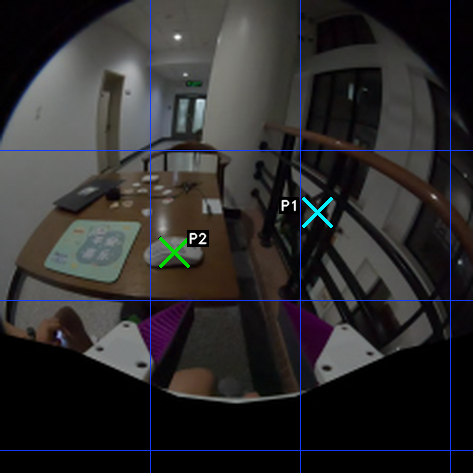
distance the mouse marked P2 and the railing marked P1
66.4 centimeters
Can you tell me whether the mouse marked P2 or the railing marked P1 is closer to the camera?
the mouse
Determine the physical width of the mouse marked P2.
6.2 centimeters
